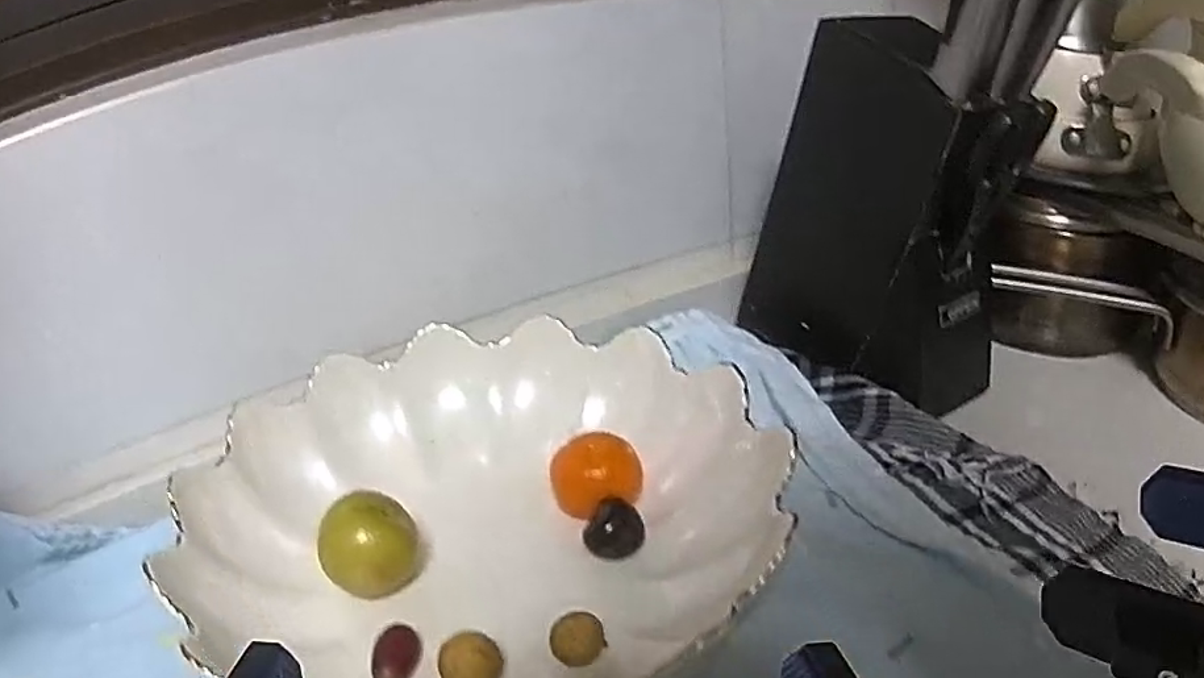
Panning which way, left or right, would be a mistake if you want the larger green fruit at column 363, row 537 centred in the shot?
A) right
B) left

A

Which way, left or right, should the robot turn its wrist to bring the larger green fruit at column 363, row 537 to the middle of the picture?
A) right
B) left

B

